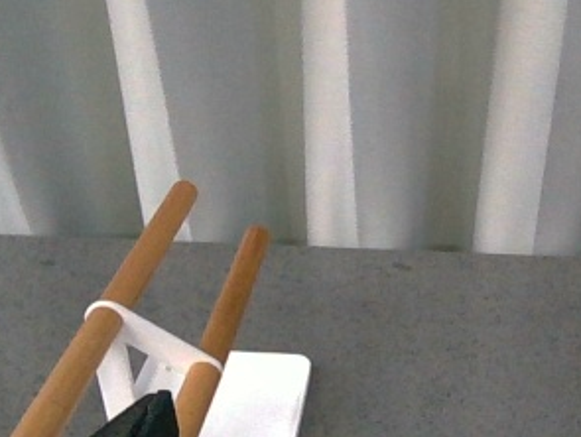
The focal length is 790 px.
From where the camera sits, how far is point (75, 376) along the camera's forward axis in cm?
32.2

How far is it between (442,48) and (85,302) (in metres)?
0.34

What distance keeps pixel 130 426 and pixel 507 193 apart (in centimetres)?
58.2

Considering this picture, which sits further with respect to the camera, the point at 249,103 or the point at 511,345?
the point at 249,103

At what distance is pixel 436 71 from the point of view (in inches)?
24.39

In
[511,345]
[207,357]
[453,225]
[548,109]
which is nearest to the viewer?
[207,357]

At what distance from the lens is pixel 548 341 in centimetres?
54.9

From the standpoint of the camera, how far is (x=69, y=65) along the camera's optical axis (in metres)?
0.68

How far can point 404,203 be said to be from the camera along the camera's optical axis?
664 mm

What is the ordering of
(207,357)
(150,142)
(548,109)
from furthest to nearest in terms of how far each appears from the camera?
(150,142)
(548,109)
(207,357)

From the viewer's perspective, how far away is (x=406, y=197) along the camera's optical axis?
0.66 m

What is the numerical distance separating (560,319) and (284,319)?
20.8 cm

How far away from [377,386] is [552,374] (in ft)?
0.40

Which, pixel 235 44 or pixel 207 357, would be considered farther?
pixel 235 44

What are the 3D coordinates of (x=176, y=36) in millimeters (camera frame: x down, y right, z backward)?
(-131, -80, -598)

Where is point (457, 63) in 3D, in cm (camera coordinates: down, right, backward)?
(-12.3, 13.4, -62.1)

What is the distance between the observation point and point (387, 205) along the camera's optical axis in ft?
2.16

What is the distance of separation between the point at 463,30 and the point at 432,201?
0.15m

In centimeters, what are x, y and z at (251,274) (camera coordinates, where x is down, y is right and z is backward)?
(3.1, -2.0, -43.3)

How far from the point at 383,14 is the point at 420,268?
0.21 meters

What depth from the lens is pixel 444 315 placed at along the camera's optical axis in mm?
586

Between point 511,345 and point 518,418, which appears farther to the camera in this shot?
point 511,345

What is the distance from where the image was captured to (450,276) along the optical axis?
63.4cm
